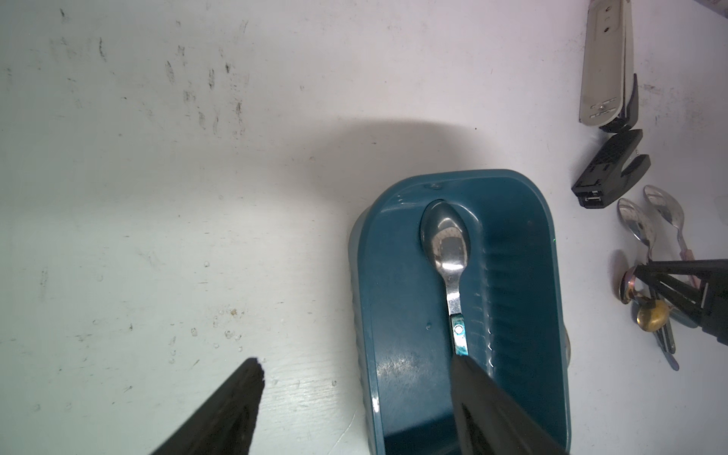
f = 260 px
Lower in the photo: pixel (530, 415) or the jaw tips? Pixel (530, 415).
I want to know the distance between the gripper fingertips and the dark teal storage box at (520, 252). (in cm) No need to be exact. 19 centimeters.
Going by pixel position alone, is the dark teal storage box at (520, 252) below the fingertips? No.
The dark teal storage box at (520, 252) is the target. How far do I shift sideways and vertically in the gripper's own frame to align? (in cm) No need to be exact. 14 centimeters right / 3 centimeters down.
